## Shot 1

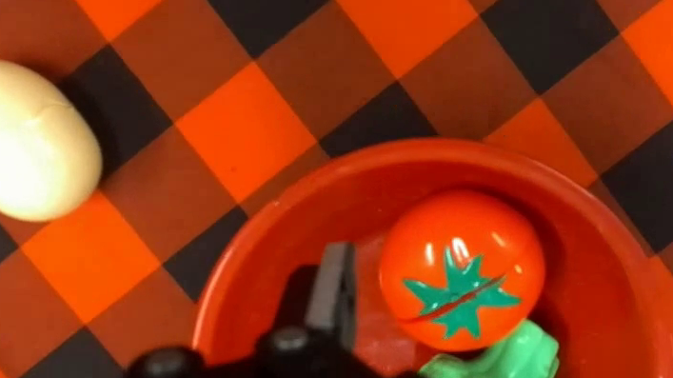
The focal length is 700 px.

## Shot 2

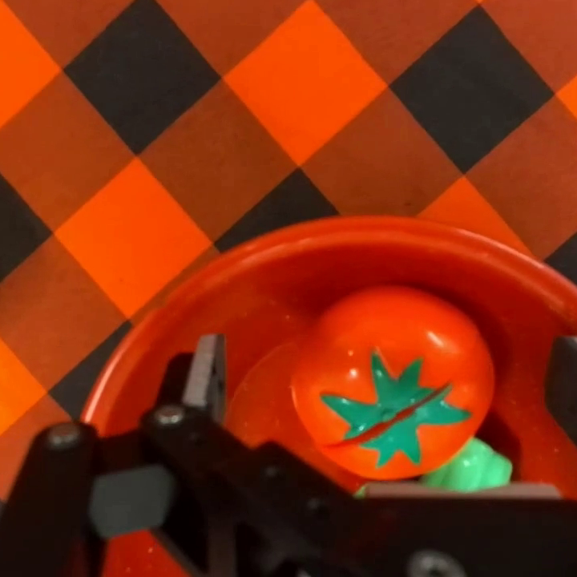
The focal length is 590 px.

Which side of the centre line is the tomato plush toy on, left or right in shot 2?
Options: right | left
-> right
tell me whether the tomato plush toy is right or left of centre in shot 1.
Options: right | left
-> right
